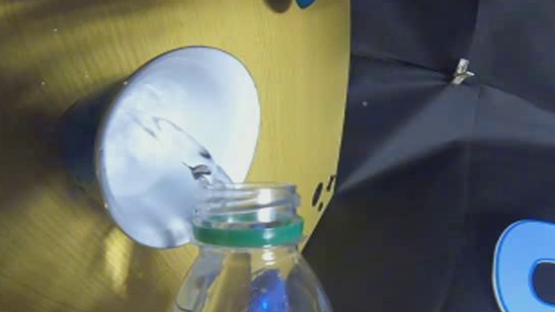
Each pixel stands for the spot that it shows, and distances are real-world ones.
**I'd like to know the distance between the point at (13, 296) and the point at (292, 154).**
That's roughly 34.6 centimetres.

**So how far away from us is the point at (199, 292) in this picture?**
About 8.6 centimetres from the camera.

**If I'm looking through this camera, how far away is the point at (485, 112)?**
Roughly 57.8 centimetres from the viewpoint.

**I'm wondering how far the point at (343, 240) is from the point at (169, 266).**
Looks like 43.8 centimetres.

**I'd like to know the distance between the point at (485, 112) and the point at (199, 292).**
Somewhere around 69.3 centimetres.

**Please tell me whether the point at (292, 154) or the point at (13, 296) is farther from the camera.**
It would be the point at (292, 154).

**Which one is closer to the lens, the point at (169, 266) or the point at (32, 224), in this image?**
That's the point at (32, 224).

